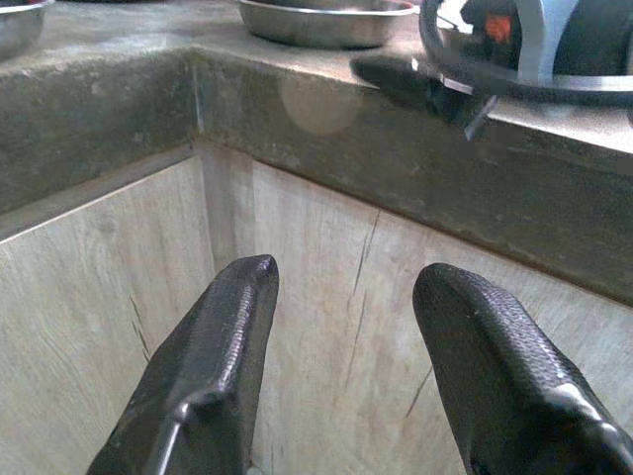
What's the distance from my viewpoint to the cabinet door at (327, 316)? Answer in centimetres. ~43 cm
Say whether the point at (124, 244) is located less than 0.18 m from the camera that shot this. no
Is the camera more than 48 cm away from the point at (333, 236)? no
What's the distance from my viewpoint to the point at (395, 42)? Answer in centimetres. ~38 cm
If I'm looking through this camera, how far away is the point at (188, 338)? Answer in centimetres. ~6 cm
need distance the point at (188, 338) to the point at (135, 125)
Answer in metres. ~0.28 m
